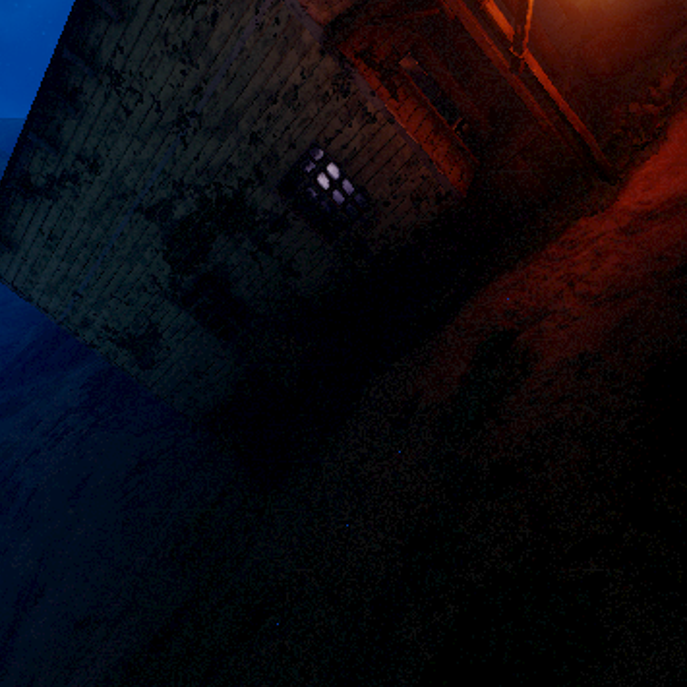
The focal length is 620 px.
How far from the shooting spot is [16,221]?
15.0 m

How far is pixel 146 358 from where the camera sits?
16393mm

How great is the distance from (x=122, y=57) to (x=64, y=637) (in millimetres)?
13143

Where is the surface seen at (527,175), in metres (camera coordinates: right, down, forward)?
(3.06, -2.65, 10.40)

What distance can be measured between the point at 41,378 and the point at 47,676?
27704mm

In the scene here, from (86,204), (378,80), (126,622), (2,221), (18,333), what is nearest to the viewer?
(378,80)

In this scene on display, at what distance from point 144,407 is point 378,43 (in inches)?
807

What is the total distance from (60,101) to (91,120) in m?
0.53

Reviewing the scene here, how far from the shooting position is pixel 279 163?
11951 millimetres

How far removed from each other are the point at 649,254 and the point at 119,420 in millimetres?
24856

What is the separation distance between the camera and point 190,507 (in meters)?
15.7

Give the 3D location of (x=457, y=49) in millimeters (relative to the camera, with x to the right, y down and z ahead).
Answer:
(2555, -6057, 14244)

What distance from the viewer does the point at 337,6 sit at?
11194mm

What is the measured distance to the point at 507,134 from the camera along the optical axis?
11.9m

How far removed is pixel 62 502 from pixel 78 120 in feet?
52.0

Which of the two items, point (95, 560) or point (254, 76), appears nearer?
point (254, 76)

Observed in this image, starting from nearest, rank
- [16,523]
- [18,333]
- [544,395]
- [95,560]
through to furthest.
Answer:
[544,395]
[95,560]
[16,523]
[18,333]

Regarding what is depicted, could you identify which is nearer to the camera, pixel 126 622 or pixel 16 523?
pixel 126 622

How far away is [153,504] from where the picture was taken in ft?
64.0

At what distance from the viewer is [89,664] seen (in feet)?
41.0

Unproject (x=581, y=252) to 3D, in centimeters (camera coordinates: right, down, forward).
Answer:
(317, -115, 815)

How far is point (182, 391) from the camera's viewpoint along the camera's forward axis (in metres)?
16.7

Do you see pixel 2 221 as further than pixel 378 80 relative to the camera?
Yes
